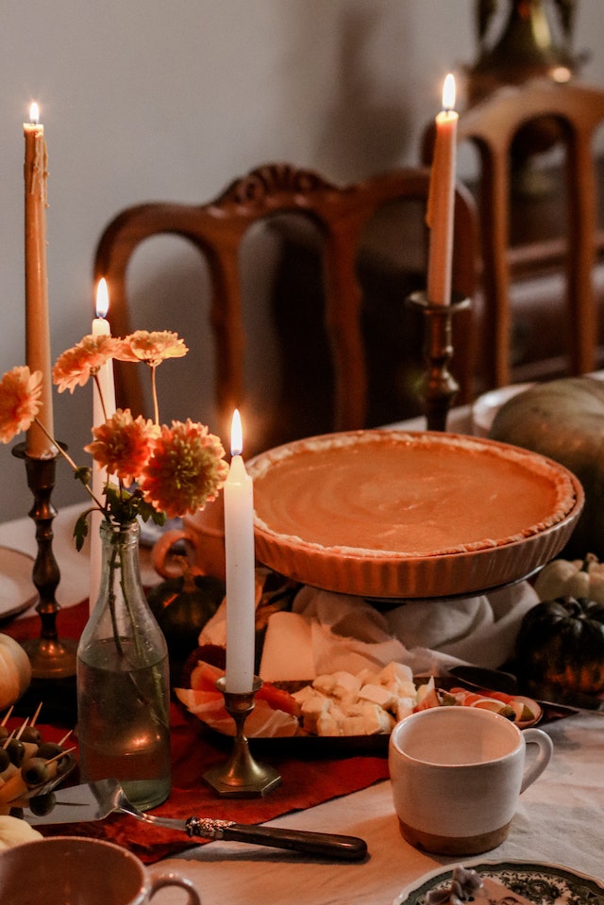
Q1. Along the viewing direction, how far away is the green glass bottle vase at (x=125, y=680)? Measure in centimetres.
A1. Approximately 131.5 centimetres.

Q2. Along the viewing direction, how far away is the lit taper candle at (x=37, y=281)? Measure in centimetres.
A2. Approximately 142.7 centimetres.

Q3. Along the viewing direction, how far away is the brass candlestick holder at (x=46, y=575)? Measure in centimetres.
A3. Approximately 149.0 centimetres.

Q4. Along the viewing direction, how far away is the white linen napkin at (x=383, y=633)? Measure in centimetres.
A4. Approximately 150.2 centimetres.

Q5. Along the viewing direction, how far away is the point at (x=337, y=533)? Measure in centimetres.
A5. Approximately 152.0 centimetres.

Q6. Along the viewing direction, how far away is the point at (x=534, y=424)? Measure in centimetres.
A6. Approximately 178.5 centimetres.

